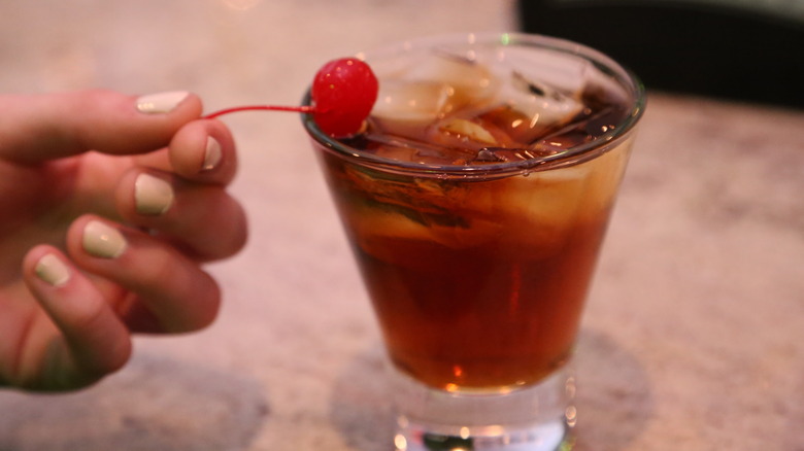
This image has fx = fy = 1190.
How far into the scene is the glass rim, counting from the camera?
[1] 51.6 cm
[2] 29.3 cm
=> 2
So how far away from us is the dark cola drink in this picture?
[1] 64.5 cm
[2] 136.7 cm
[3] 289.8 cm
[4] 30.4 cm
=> 4
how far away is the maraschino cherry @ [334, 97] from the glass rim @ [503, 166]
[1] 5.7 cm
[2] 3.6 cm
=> 1
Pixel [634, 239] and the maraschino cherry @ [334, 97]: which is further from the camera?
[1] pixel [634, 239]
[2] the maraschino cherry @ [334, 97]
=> 1
